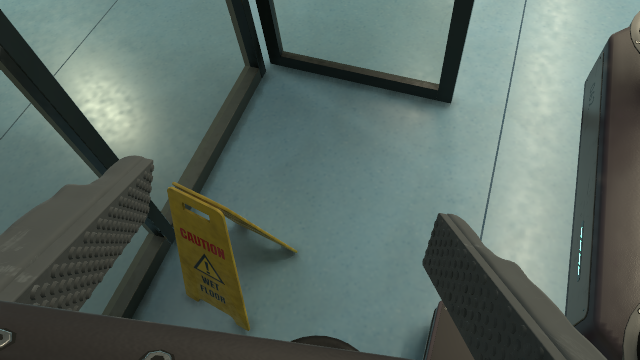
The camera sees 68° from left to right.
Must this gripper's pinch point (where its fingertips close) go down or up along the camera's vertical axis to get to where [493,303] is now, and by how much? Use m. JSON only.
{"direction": "down", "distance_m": 0.022}

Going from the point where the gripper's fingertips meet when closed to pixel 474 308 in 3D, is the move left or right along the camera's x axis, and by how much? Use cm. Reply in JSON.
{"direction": "right", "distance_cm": 5.7}

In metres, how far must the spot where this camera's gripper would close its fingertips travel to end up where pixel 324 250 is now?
1.722

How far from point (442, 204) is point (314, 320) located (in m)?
0.704

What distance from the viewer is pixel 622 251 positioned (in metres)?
0.412

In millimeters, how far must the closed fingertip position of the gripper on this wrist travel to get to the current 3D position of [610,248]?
354

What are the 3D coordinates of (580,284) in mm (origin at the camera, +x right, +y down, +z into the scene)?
(240, 96, 434)

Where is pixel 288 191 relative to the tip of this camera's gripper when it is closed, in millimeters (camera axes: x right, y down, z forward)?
(-127, 36, 1862)

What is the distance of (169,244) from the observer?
1.938m

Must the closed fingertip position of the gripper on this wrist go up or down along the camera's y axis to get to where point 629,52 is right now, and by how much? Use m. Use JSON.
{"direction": "up", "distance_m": 0.158}

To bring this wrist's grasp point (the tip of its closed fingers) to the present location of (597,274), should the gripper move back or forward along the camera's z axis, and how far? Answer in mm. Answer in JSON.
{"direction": "forward", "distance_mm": 220}

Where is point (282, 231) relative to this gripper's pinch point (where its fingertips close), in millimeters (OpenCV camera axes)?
(-145, 199, 1762)

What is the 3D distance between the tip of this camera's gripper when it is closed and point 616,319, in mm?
334

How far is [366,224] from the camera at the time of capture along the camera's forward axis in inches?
76.01

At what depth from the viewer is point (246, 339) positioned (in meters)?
0.072

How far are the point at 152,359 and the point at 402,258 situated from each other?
1831 mm

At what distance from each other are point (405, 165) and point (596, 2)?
147.0cm

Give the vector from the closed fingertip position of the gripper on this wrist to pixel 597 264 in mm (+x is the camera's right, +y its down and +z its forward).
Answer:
(251, 60, 226)

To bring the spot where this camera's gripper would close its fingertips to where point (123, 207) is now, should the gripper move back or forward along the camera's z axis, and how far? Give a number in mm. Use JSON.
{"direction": "back", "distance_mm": 39}

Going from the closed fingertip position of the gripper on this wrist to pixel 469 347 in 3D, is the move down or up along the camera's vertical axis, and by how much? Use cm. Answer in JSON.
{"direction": "down", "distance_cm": 3.8}
